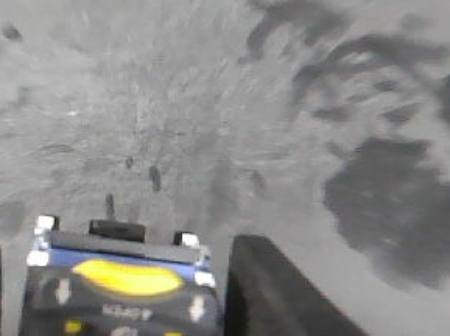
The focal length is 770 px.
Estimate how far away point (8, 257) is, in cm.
27.1
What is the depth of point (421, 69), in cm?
29.2
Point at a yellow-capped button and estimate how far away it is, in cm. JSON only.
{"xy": [120, 277], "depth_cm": 10.6}
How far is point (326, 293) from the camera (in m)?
0.256
